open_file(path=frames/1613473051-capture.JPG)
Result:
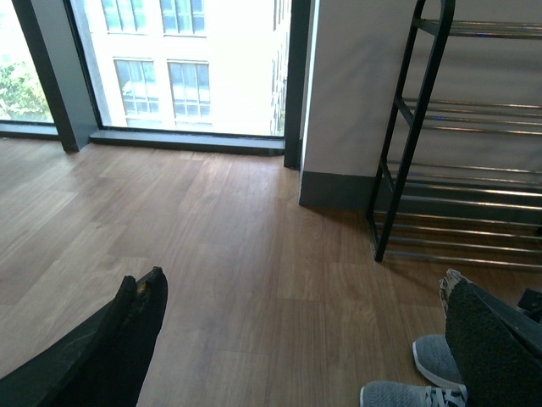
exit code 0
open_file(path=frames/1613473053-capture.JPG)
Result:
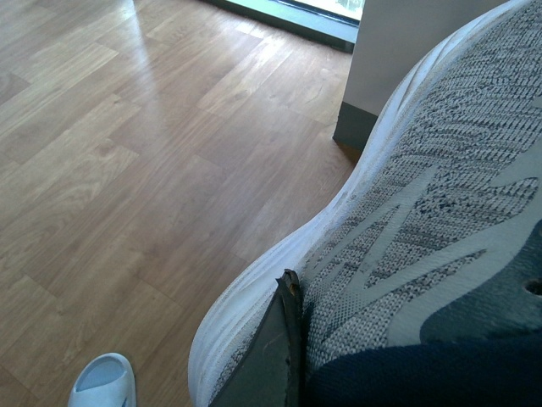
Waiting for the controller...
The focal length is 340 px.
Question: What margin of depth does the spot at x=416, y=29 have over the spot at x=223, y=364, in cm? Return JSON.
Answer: {"result_cm": 4.2}

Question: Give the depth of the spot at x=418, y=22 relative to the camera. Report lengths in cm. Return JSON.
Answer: {"result_cm": 13.0}

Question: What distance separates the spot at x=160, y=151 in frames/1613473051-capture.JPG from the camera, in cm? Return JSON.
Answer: {"result_cm": 138.8}

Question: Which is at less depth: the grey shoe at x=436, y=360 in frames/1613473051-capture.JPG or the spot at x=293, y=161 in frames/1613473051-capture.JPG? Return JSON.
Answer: {"result": "grey shoe at x=436, y=360 in frames/1613473051-capture.JPG"}

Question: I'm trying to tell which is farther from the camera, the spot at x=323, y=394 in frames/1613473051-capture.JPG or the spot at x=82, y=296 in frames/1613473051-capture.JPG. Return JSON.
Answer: {"result": "spot at x=82, y=296 in frames/1613473051-capture.JPG"}

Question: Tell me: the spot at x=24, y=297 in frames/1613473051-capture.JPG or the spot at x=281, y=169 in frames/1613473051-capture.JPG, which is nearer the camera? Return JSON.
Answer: {"result": "spot at x=24, y=297 in frames/1613473051-capture.JPG"}

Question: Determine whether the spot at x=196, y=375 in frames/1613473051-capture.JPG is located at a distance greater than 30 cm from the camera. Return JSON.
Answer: {"result": true}

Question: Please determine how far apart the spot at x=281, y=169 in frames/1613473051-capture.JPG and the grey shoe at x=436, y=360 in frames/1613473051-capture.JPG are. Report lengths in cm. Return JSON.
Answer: {"result_cm": 82.1}

